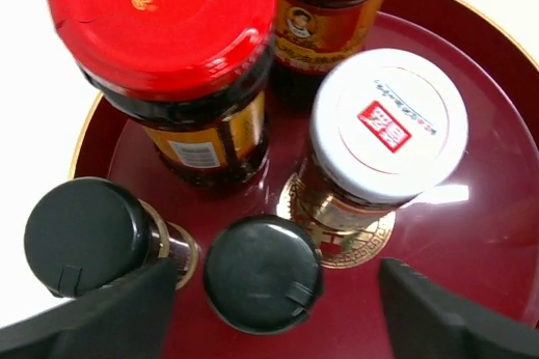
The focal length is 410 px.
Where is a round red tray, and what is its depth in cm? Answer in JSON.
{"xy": [504, 238], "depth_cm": 25.2}
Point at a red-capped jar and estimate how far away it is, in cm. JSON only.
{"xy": [161, 30], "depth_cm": 11.4}
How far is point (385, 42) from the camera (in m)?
0.268
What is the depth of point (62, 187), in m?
0.135
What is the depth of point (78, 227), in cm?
13.3
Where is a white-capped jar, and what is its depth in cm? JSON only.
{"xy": [389, 123], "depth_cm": 15.7}
